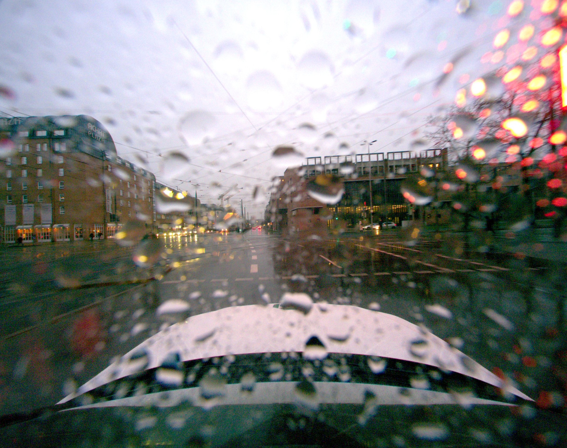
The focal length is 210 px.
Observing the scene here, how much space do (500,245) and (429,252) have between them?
5.65m

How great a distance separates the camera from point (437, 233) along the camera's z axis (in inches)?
874

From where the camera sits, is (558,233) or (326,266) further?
(558,233)

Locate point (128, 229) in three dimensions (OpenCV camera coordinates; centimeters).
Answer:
(-4615, 201, 6161)

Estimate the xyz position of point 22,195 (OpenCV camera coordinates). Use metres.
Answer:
(-57.91, -5.93, 46.36)

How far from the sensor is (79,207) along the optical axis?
46.5 m

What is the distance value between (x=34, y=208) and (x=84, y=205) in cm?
742

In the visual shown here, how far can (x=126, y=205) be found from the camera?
60884 millimetres

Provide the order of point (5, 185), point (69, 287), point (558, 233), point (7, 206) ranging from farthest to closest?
point (5, 185)
point (7, 206)
point (558, 233)
point (69, 287)

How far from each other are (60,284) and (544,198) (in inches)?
4714

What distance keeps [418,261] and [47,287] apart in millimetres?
12845

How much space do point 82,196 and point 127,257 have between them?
4875cm

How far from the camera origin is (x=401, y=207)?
54.3 metres

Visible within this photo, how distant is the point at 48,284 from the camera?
692 cm

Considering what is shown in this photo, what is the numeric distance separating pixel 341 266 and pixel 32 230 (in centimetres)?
6979

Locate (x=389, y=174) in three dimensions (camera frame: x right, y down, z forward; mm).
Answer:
(27125, -12643, 56651)

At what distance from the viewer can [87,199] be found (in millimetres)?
46990

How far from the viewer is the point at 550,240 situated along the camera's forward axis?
42.1 ft

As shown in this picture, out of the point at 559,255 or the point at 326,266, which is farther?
the point at 559,255

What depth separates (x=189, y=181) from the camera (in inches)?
973

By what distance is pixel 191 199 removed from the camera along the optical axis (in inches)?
981

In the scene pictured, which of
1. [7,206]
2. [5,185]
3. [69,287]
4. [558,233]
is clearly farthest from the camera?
[5,185]

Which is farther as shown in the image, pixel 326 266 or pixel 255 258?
pixel 255 258
